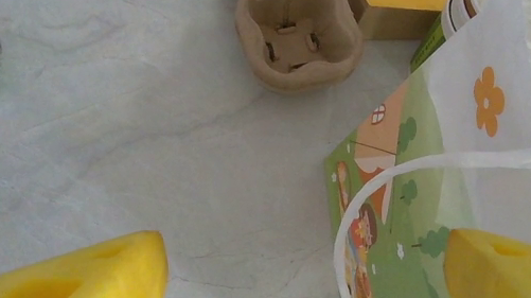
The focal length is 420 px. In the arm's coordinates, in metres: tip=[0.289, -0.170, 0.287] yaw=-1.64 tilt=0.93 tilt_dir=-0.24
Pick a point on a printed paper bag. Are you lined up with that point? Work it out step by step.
Printed paper bag: pixel (463, 109)
Where the gripper would land if it went straight down: (228, 285)
Offset right in the picture ≈ 0.079 m
Offset up in the picture ≈ 0.062 m
Picture right, in the arm's axes = (cos(yaw), sin(yaw)) = (cos(-1.64), sin(-1.64)) = (-0.069, -0.998)
Picture up, in the arm's axes = (-sin(yaw), cos(yaw)) = (0.998, -0.069)
Move = offset right * picture right + offset up * picture up = 0.079 * (-0.069, -0.998) + 0.062 * (0.998, -0.069) = (0.056, -0.083) m
Goal = tip + move = (0.289, -0.170) + (0.056, -0.083) = (0.345, -0.253) m
Length of the move = sqrt(0.056^2 + (-0.083)^2) = 0.100 m
Lined up (within 0.02 m)? 0.100 >= 0.02, so no
